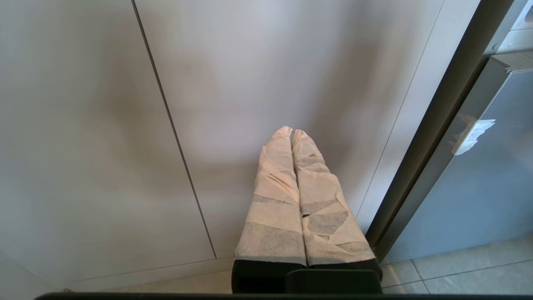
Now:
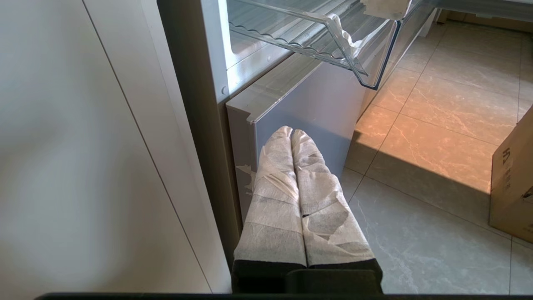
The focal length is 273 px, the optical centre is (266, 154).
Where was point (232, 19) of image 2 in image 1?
out of view
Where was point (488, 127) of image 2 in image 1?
out of view
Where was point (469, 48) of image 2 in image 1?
out of view
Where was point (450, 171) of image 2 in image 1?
out of view
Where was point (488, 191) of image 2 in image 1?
out of view
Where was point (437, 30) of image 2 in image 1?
out of view
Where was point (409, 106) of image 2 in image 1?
hidden
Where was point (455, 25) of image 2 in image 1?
out of view
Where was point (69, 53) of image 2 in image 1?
out of view
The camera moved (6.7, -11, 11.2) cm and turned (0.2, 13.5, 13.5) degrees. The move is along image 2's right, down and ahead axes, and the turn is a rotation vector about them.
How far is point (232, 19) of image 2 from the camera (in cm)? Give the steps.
In image 1: out of view, so can't triangulate
Depth ≈ 33.7 cm
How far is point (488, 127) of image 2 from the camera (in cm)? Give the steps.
In image 1: out of view, so can't triangulate
Depth ≈ 150.1 cm
